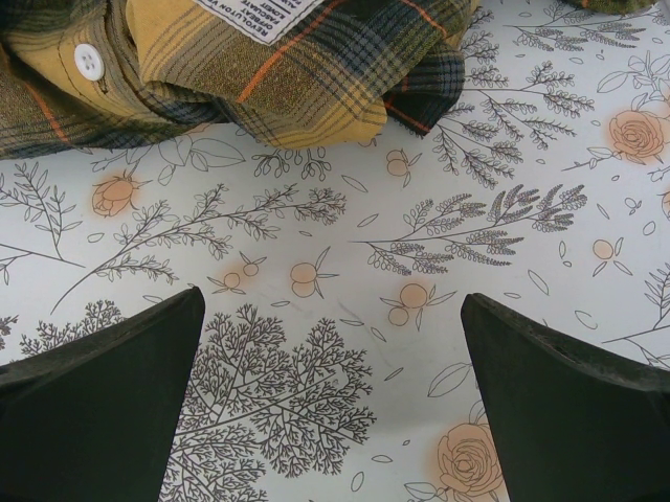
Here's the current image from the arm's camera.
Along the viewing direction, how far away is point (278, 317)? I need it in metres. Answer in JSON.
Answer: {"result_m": 0.171}
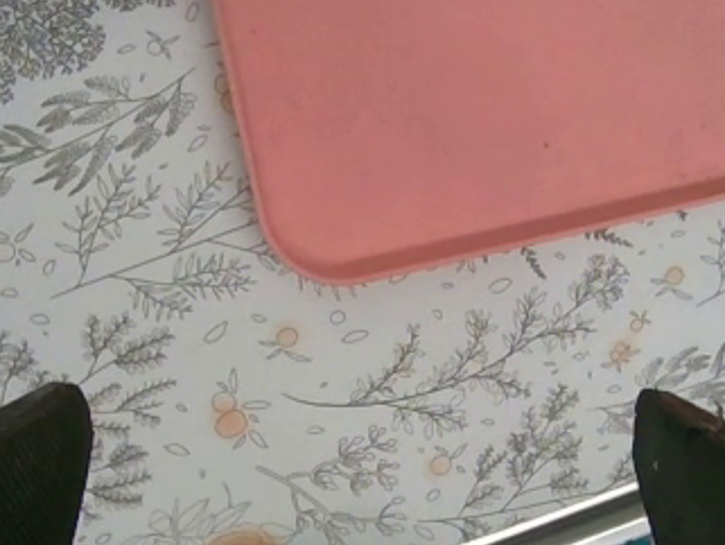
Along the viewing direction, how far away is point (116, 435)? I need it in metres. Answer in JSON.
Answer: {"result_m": 0.357}
